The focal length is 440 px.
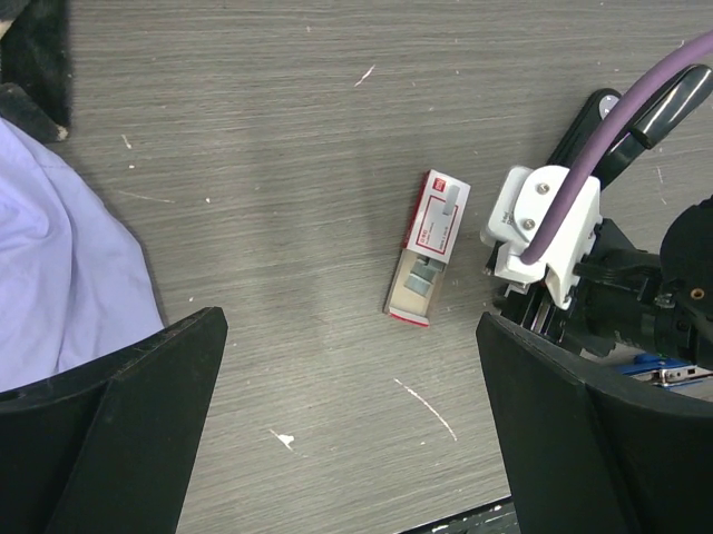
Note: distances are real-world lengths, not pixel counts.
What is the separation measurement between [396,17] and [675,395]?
36.5cm

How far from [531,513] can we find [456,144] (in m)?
0.32

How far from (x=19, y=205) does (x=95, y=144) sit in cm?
6.9

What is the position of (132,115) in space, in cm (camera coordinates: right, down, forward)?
(-15.8, -10.9, 30.5)

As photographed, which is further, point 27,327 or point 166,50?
point 166,50

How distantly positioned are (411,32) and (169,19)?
18.8cm

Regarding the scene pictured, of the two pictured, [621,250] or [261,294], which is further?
[261,294]

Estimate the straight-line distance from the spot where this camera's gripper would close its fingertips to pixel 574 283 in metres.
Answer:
0.16

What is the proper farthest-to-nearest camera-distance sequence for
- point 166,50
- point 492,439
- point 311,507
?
1. point 492,439
2. point 311,507
3. point 166,50

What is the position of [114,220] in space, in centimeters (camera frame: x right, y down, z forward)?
(-16.4, -3.3, 29.3)

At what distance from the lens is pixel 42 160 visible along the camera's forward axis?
0.27 meters

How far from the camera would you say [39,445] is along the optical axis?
0.203 ft

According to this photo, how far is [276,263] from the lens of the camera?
33.1 cm

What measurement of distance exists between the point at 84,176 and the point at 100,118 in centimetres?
4.2

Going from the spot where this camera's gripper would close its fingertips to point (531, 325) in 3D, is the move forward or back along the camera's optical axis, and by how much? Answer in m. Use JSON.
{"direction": "forward", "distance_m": 0.110}

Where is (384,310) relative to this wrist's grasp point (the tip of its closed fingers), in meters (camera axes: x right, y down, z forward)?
(0.025, 0.016, 0.200)

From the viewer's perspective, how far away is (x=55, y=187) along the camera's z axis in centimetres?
27.5

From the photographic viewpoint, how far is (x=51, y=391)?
0.08m

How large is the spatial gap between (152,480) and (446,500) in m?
0.33

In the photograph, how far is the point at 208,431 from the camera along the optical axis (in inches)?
12.45

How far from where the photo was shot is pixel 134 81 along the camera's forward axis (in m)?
0.31

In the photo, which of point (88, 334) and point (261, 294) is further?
point (261, 294)

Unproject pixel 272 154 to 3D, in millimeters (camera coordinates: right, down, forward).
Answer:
(-64, -87, 331)

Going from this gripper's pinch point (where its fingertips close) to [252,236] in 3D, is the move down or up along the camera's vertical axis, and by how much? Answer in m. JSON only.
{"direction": "up", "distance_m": 0.041}

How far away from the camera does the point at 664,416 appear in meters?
0.06

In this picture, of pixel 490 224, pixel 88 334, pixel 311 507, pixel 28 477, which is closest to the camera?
pixel 28 477

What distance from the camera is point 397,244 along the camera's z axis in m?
0.36
